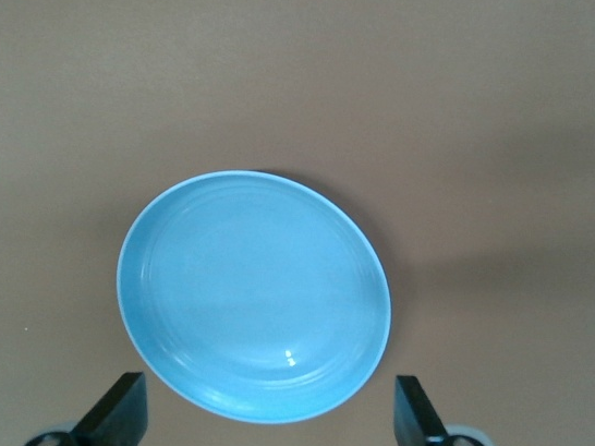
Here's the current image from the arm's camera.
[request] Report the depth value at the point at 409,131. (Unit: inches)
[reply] 10.6 inches from the camera.
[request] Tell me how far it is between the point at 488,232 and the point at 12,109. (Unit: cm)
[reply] About 35.3 centimetres, straight-line.
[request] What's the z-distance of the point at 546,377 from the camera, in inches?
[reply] Maybe 11.9 inches.
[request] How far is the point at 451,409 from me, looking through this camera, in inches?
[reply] I'd estimate 12.7 inches.
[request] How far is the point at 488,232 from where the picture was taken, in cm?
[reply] The point at 488,232 sits about 27.9 centimetres away.
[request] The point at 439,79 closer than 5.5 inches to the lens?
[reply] no
